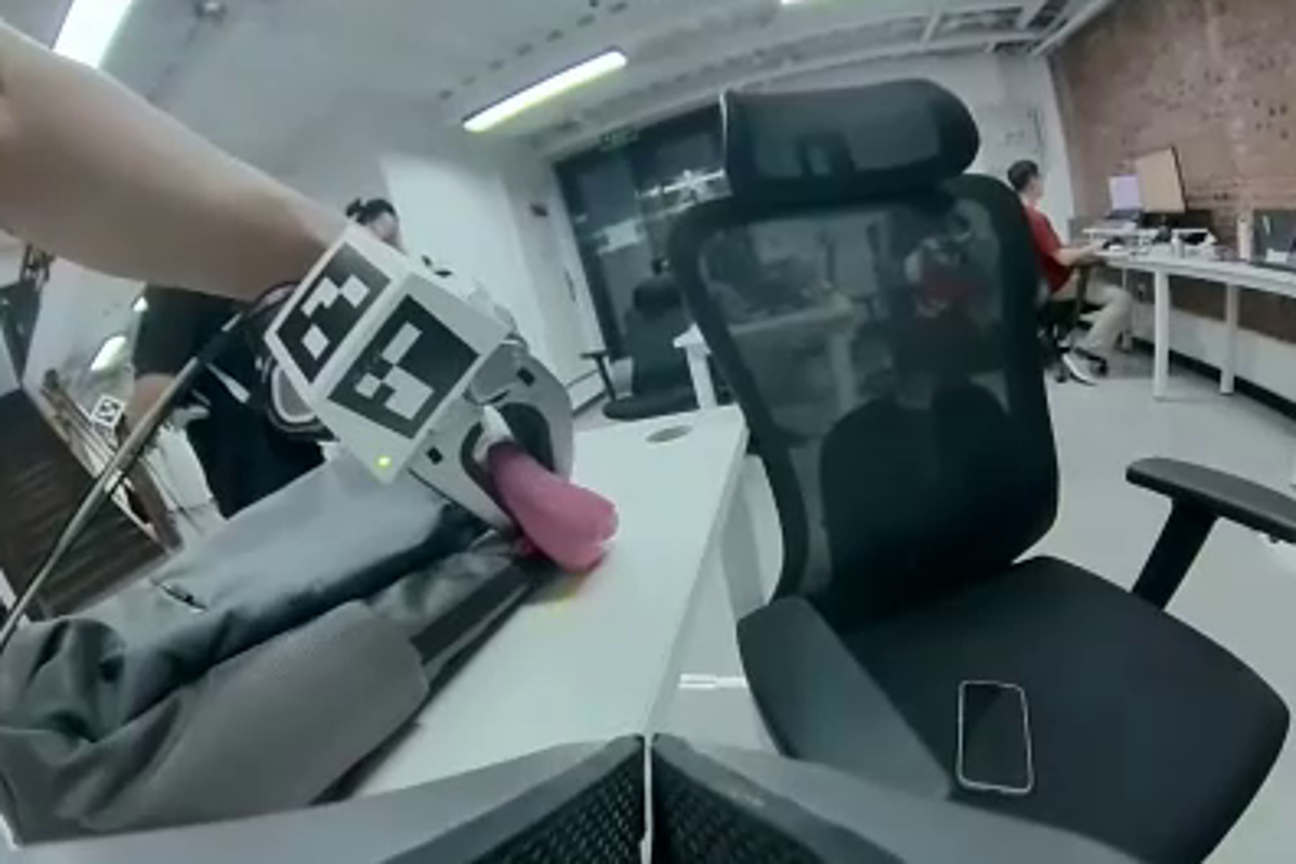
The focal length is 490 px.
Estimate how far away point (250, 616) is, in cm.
18.7
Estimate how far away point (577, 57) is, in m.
2.63
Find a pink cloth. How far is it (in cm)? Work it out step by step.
Position in the image: (564, 518)
Edge pixels: (492, 479), (603, 543)
Apparent span = √((603 − 492)² + (543 − 479)²) = 128 px
True span ≈ 7.8 cm
Depth = focal length × true span ÷ apparent span = 490 × 7.8 ÷ 128 = 29.9 cm
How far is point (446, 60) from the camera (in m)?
2.45
